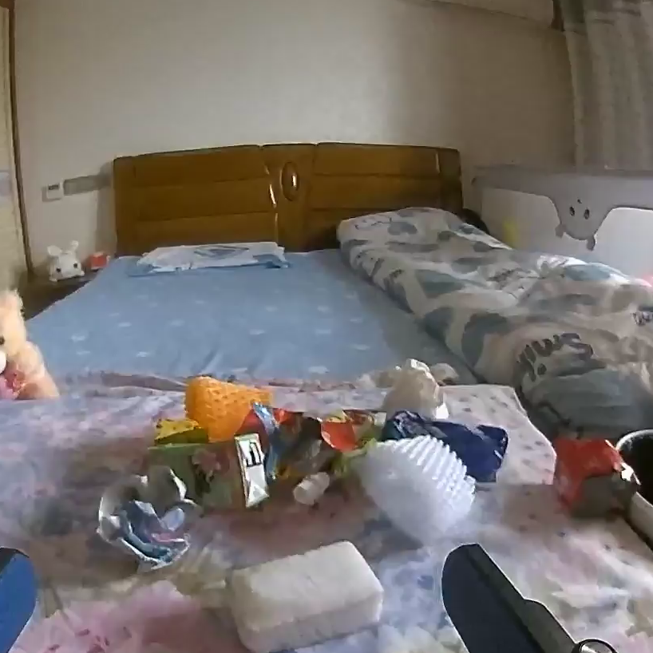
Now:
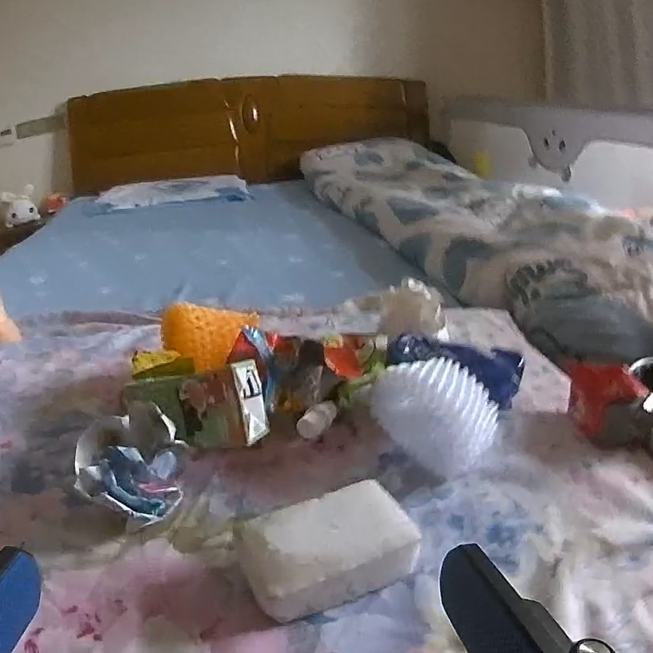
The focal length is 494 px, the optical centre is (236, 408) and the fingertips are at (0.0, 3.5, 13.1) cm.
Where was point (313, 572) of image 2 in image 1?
[285, 614]
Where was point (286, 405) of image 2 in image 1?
[286, 474]
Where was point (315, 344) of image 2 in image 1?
[315, 421]
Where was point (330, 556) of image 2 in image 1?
[301, 602]
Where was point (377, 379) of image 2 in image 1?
[367, 454]
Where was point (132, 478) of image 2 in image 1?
[146, 528]
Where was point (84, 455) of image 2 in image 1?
[107, 506]
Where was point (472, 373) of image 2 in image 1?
[453, 450]
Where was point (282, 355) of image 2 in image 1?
[286, 429]
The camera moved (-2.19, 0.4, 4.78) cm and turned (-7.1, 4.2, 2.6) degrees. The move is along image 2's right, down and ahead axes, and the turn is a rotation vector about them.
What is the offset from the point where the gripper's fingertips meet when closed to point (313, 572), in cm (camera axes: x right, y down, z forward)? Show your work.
Same point in image 1: (285, 614)
Lens distortion: noticeable, but triangulation still works here
Corrected for the turn = (285, 614) rotated by (7.1, -4.2, -2.6) degrees = (255, 543)
Parallax in x = 255 - 313 = -58 px
Pixels from centre = 255 - 236 = 19 px
Depth = (focal length * move right - pixels from centre * move ahead) / parallax = (494 * (-2.19) - 19 * 4.78) / (-58) = (-1081.86 - 90.82) / (-58) = -1172.68 / (-58) = 20.2 cm
Right of the camera: about 3.3 cm
Down from the camera: about 7.0 cm
From the fingertips = (right, down, depth) - fingertips = (3.3, 7.0, 20.2) - (0.0, 3.5, 13.1) = (3.3, 3.5, 7.1) cm
Between the fingers? no
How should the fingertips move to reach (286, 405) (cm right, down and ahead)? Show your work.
Same point in image 1: (286, 474)
Lens distortion: small
Corrected for the turn = (286, 474) rotated by (7.1, -4.2, -2.6) degrees = (251, 411)
Parallax in x = 251 - 286 = -35 px
Pixels from centre = 251 - 236 = 15 px
Depth = (focal length * move right - pixels from centre * move ahead) / parallax = (494 * (-2.19) - 15 * 4.78) / (-35) = (-1081.86 - 71.7) / (-35) = -1153.56 / (-35) = 33.0 cm
Right of the camera = (x - centre x) * depth / focal length = (286 - 236) * 33.0 / 494 = 3.3 cm
Down from the camera = (y - centre y) * depth / focal length = (405 - 408) * 33.0 / 494 = -0.2 cm
From the fingertips = (right, down, depth) - fingertips = (3.3, -0.2, 33.0) - (0.0, 3.5, 13.1) = (3.3, -3.7, 19.9) cm
Between the fingers? no
